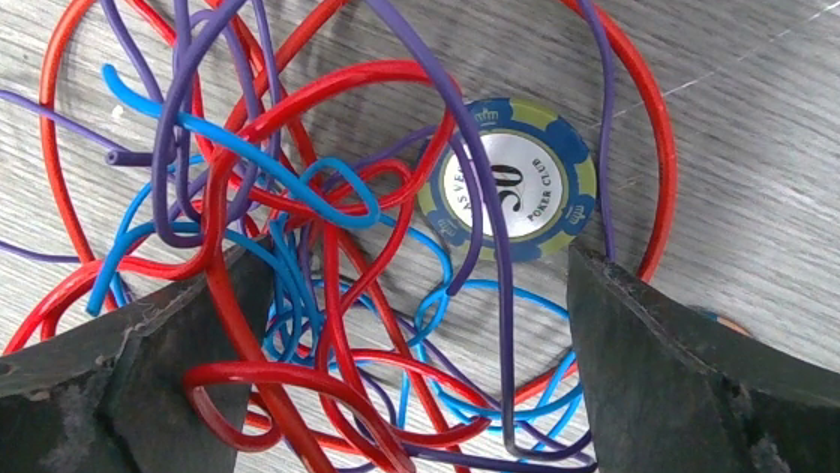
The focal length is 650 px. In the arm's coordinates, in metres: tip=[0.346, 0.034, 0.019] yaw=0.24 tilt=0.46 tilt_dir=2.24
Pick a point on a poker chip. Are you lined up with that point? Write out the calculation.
Poker chip: pixel (534, 144)
Spot straight below the gripper: (423, 241)
Offset right in the picture ≈ 0.024 m
Offset up in the picture ≈ 0.028 m
Picture right, in the arm's axes = (cos(yaw), sin(yaw)) = (cos(0.24), sin(0.24)) = (0.971, 0.238)
Picture up, in the arm's axes = (-sin(yaw), cos(yaw)) = (-0.238, 0.971)
Move = offset right × picture right + offset up × picture up = 0.024 × (0.971, 0.238) + 0.028 × (-0.238, 0.971) = (0.017, 0.033) m
Target = tip + move = (0.346, 0.034) + (0.017, 0.033) = (0.363, 0.067) m
Distance to move = √(0.017² + 0.033²) = 0.037 m
Lined up (within 0.02 m)? 0.037 ≥ 0.02, so no
